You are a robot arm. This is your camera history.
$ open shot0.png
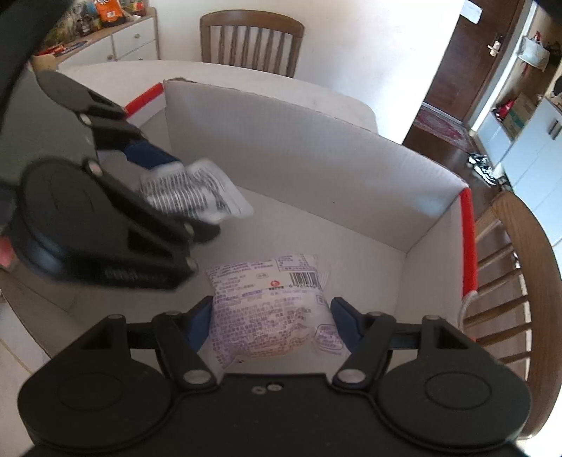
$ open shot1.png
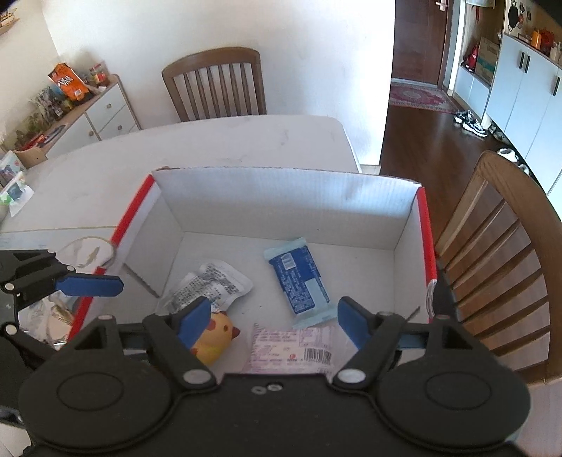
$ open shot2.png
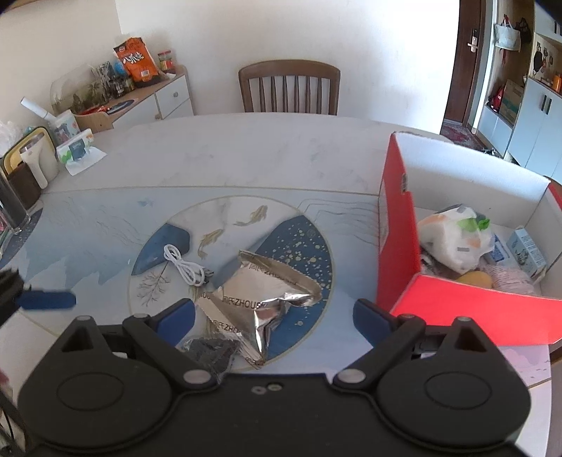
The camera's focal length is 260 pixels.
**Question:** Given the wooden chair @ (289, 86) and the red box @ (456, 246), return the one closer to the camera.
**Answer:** The red box

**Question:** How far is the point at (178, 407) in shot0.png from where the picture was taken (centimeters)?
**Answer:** 5 cm

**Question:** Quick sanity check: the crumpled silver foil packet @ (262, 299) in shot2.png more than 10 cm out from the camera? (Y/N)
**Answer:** Y

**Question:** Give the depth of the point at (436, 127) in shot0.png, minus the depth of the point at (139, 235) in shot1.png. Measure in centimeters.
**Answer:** 171 cm

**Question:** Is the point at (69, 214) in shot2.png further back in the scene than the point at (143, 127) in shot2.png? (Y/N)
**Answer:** N

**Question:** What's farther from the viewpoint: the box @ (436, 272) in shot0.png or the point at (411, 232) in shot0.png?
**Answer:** The point at (411, 232) in shot0.png

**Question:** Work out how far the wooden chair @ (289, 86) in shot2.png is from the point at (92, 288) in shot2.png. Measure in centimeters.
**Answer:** 115 cm

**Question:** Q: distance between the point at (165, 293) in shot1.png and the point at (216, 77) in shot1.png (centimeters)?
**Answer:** 107 cm

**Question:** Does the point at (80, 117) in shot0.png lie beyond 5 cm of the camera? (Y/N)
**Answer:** Y

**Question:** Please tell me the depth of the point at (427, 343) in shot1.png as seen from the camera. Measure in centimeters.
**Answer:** 7 cm

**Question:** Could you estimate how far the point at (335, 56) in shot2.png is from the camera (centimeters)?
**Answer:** 93 cm

